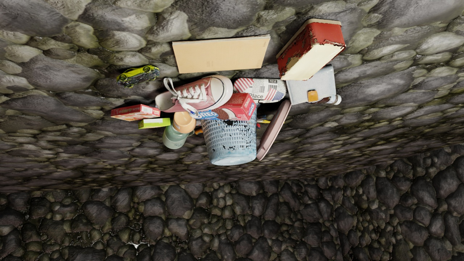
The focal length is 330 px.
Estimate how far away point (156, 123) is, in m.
1.101
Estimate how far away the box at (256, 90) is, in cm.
95.7
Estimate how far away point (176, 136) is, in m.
1.137
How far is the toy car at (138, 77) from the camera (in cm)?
80.9
